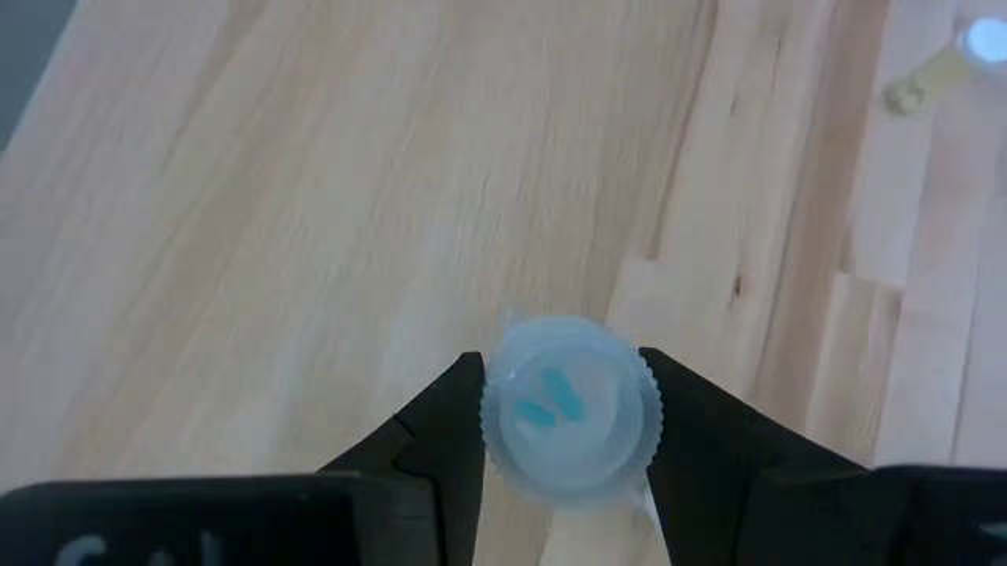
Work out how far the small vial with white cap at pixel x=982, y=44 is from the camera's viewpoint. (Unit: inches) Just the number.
10.7
